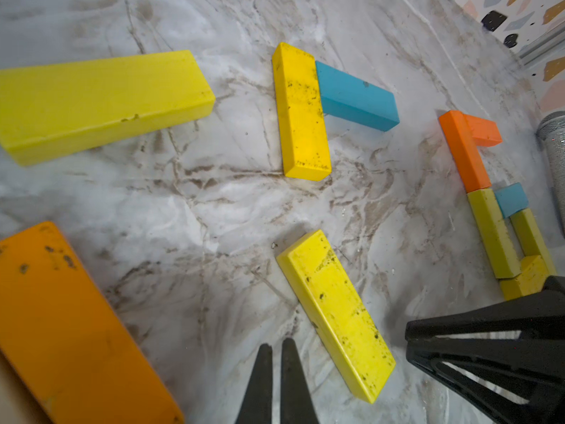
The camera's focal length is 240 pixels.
How far is it from the blue block at 353,100 over to the long yellow block at 306,158? Reply in plain English.
The long yellow block at 306,158 lies at a distance from the blue block at 353,100 of about 8 centimetres.
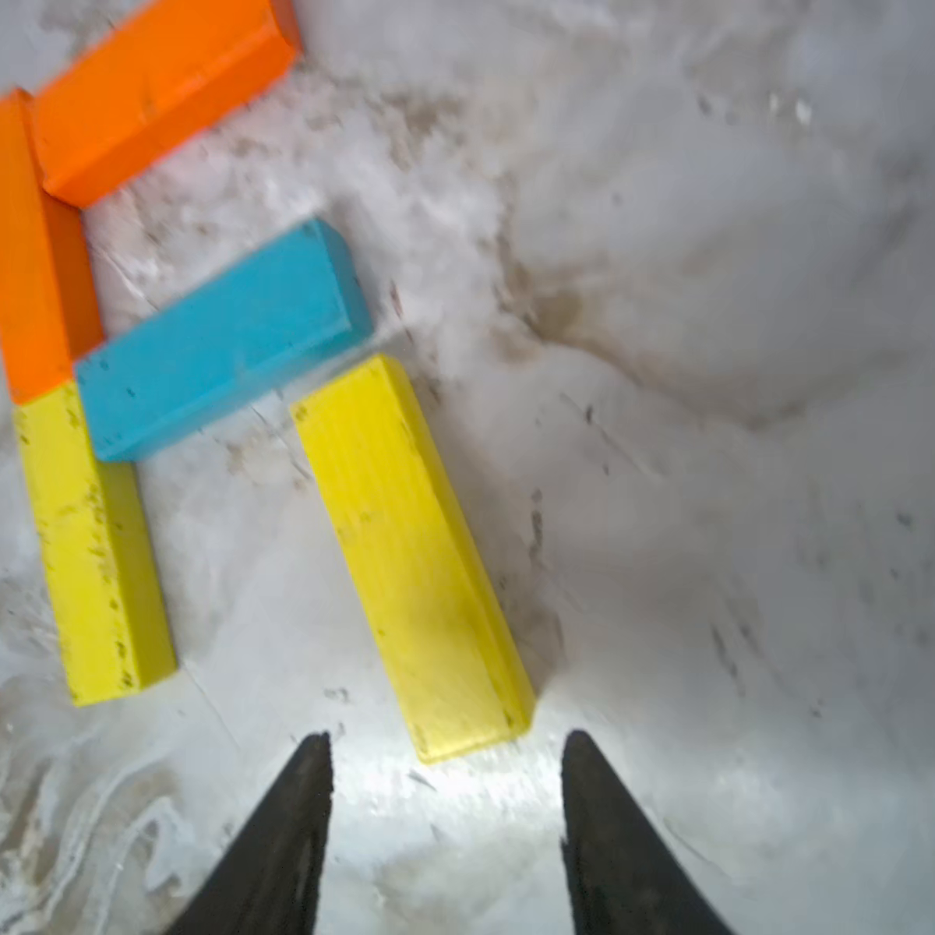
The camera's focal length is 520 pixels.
How far is it from the yellow block at 460,683 over to the orange top bar at 34,245? Reply in plain English.
The orange top bar at 34,245 lies at a distance from the yellow block at 460,683 of about 18 centimetres.
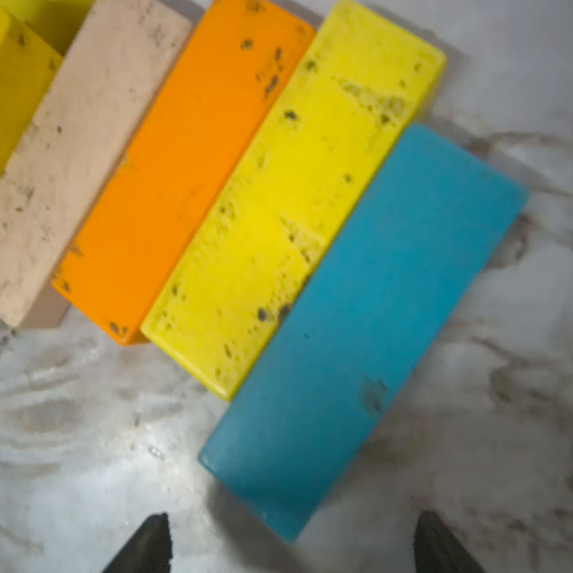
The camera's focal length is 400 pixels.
How far is it from the orange block at 248,42 over to the long yellow block at 362,82? Reply in plain English.
The long yellow block at 362,82 lies at a distance from the orange block at 248,42 of about 3 centimetres.
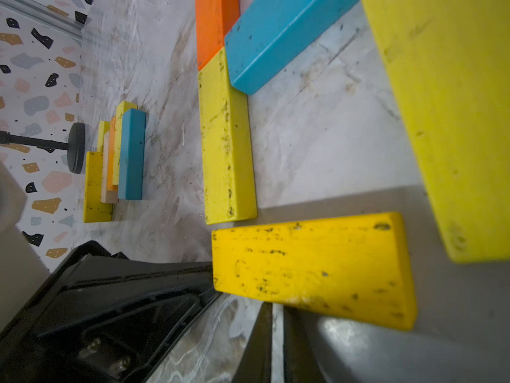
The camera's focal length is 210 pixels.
How far is it from the deep-yellow block at 124,105 over to the orange block at 218,13? Reply in plain English.
The orange block at 218,13 lies at a distance from the deep-yellow block at 124,105 of about 19 centimetres.
